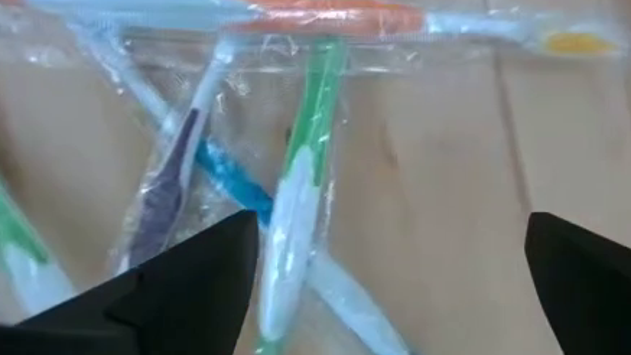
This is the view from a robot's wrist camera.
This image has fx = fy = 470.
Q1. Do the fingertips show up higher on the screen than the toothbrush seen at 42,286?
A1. Yes

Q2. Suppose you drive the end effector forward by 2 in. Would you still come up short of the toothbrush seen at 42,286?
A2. No

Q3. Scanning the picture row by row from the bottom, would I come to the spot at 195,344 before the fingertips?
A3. Yes

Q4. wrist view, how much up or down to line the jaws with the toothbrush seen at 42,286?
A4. Down: 1.3 in

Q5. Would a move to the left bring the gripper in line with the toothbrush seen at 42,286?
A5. Yes

